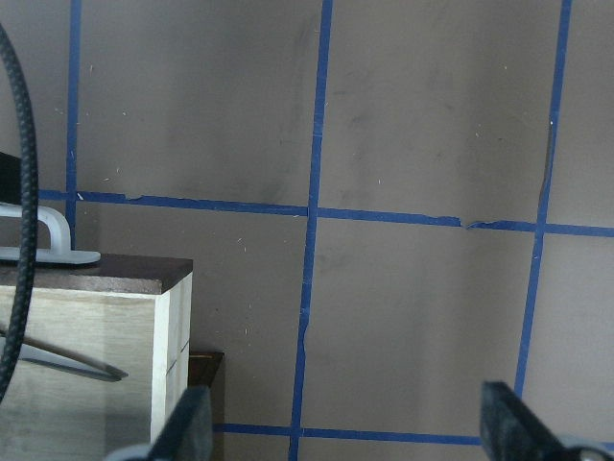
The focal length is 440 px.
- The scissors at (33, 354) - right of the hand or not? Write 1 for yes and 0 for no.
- 0
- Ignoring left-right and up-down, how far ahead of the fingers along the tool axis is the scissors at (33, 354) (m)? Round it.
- 0.16 meters
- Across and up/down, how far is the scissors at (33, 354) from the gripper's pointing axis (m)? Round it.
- left 0.22 meters; down 0.05 meters
